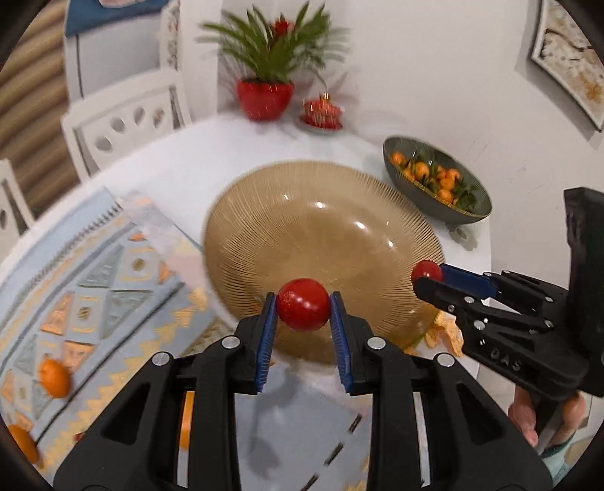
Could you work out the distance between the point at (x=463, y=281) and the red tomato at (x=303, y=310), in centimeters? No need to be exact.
14

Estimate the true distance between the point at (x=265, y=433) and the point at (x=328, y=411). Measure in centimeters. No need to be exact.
6

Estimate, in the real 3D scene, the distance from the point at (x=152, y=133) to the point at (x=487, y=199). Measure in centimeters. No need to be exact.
85

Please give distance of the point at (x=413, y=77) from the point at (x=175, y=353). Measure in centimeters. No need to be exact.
67

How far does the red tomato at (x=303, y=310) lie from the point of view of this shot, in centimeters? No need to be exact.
11

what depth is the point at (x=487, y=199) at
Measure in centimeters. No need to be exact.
38

